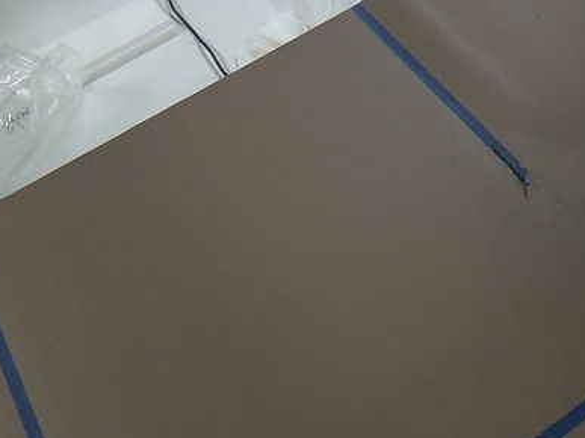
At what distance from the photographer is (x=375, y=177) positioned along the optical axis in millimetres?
560

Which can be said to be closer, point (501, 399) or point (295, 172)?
point (501, 399)

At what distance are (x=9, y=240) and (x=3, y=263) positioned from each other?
2.0cm

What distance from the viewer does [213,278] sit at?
53.7 centimetres

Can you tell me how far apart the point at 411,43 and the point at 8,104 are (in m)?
0.426

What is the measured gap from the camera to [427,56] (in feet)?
2.015

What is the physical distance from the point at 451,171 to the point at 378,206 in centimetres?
6.5

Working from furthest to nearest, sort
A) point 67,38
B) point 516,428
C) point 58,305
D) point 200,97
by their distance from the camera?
point 67,38 > point 200,97 > point 58,305 > point 516,428

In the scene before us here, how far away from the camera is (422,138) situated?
57.2 centimetres

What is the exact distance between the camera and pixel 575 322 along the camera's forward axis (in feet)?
1.564

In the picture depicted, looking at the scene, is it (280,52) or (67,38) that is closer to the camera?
(280,52)

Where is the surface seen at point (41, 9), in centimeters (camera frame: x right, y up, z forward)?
(-30.2, 25.3, 87.1)

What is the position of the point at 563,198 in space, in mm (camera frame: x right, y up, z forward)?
(207, 16, 526)

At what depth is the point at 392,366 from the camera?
1.581 feet

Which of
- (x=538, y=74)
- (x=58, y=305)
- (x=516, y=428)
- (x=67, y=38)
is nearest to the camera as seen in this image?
(x=516, y=428)

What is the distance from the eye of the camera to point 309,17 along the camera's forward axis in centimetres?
79.7

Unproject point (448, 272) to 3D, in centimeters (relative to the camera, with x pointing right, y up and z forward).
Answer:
(11.4, -3.9, 51.0)

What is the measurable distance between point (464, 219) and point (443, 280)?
2.11 inches

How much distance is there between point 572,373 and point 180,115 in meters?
0.380

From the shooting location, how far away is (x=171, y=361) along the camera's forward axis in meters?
0.509

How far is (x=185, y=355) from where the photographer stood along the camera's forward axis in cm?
51.0

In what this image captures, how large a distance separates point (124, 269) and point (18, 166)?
254 millimetres

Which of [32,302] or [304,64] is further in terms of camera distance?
[304,64]
